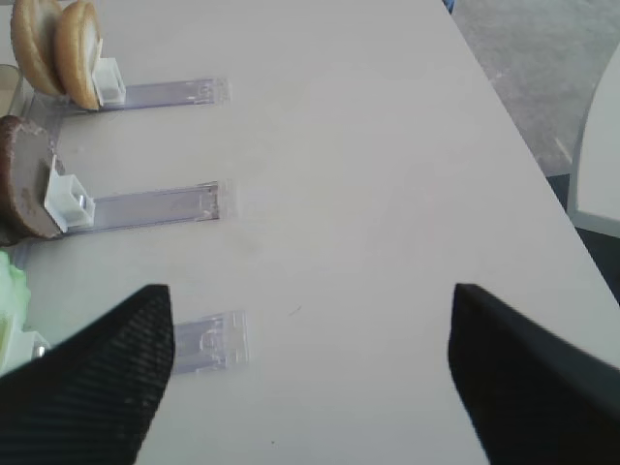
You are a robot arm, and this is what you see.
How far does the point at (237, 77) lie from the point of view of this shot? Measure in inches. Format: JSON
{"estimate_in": 20.1}
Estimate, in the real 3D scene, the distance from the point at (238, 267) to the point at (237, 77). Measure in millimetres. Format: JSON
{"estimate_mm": 238}
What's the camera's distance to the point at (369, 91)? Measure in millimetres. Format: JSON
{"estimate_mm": 498}
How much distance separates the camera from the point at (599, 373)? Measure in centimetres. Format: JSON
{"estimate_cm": 7.7}
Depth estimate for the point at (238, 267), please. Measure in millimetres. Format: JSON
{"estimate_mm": 369}
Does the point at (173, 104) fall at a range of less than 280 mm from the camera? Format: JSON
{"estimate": false}
